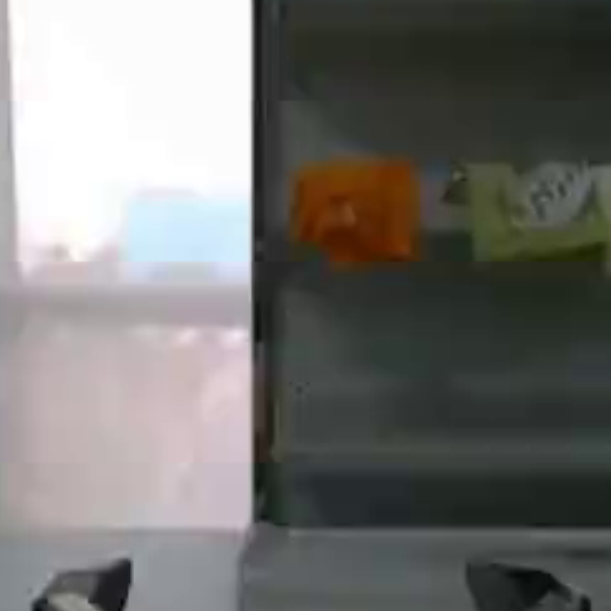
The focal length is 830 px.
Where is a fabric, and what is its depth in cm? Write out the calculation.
Position in the image: (358, 199)
Opposite edges: (295, 212), (418, 212)
Span in the image = 418 − 295 = 123 px
Actual span ≈ 17.9 cm
Distance = focal length × actual span / span in the image = 830 × 17.9 / 123 = 120.8 cm
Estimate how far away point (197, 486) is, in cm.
188.9
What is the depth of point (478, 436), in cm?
131.7
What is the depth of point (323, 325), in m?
1.608
